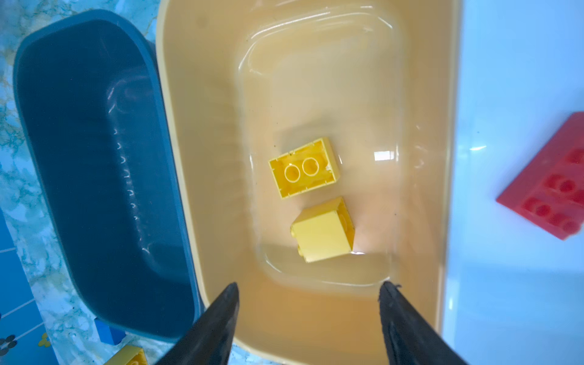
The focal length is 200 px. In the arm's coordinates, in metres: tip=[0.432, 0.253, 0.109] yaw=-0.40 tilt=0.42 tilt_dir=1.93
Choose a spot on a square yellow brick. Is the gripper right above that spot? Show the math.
Square yellow brick: pixel (323, 228)
Going straight down, the gripper lands at: (327, 237)
Error right in the image ≈ -0.003 m
Error up in the image ≈ 0.005 m
Image right, in the arm's axes = (cos(yaw), sin(yaw)) = (cos(-0.40), sin(-0.40)) = (0.921, -0.389)
Image up, in the arm's axes = (-sin(yaw), cos(yaw)) = (0.389, 0.921)
Move = error right × image right + error up × image up = -0.003 × (0.921, -0.389) + 0.005 × (0.389, 0.921) = (-0.001, 0.006) m
Target = tip + move = (0.432, 0.253) + (-0.001, 0.006) = (0.431, 0.259) m
Distance to move = √((-0.001)² + 0.006²) = 0.006 m
Lined up (within 0.02 m)? 0.006 < 0.02, so yes
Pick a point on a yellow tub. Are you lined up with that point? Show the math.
Yellow tub: pixel (278, 74)
Going straight down, the gripper lands at: (327, 237)
Error right in the image ≈ -0.048 m
Error up in the image ≈ 0.116 m
Image right, in the arm's axes = (cos(yaw), sin(yaw)) = (cos(-0.40), sin(-0.40)) = (0.921, -0.389)
Image up, in the arm's axes = (-sin(yaw), cos(yaw)) = (0.389, 0.921)
Move = error right × image right + error up × image up = -0.048 × (0.921, -0.389) + 0.116 × (0.389, 0.921) = (0.001, 0.126) m
Target = tip + move = (0.432, 0.253) + (0.001, 0.126) = (0.433, 0.379) m
Distance to move = √(0.001² + 0.126²) = 0.126 m
Lined up (within 0.02 m)? 0.126 ≥ 0.02, so no
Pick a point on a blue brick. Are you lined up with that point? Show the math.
Blue brick: pixel (110, 335)
Going straight down, the gripper lands at: (327, 237)
Error right in the image ≈ -0.328 m
Error up in the image ≈ -0.202 m
Image right, in the arm's axes = (cos(yaw), sin(yaw)) = (cos(-0.40), sin(-0.40)) = (0.921, -0.389)
Image up, in the arm's axes = (-sin(yaw), cos(yaw)) = (0.389, 0.921)
Move = error right × image right + error up × image up = -0.328 × (0.921, -0.389) + (-0.202) × (0.389, 0.921) = (-0.381, -0.058) m
Target = tip + move = (0.432, 0.253) + (-0.381, -0.058) = (0.051, 0.195) m
Distance to move = √((-0.381)² + (-0.058)²) = 0.385 m
Lined up (within 0.02 m)? 0.385 ≥ 0.02, so no
